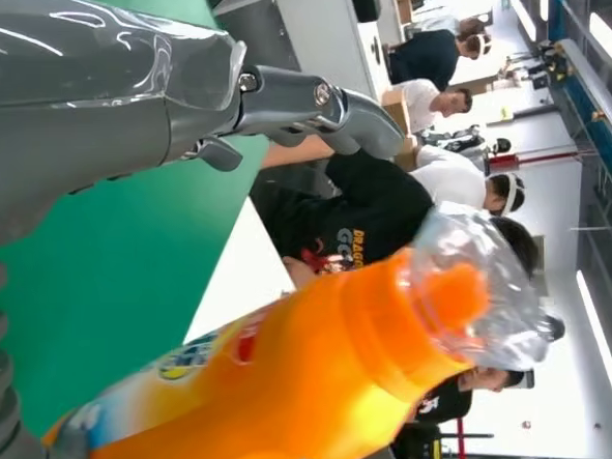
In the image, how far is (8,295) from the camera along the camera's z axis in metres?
0.377

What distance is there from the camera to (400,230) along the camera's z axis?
1.143m

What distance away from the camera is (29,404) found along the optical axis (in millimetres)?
381

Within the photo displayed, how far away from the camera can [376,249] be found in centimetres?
116.0
